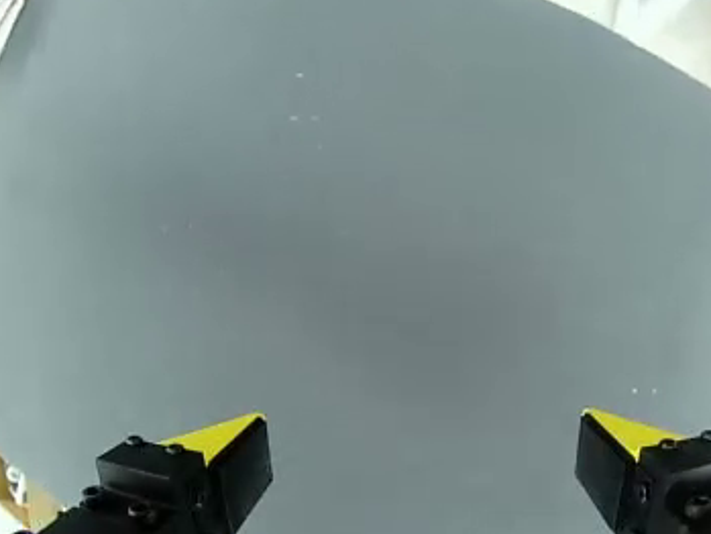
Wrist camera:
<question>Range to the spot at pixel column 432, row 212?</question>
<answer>~0.325 meters</answer>
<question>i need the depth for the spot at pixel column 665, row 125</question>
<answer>~0.302 meters</answer>
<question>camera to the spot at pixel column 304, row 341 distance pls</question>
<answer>~0.334 meters</answer>
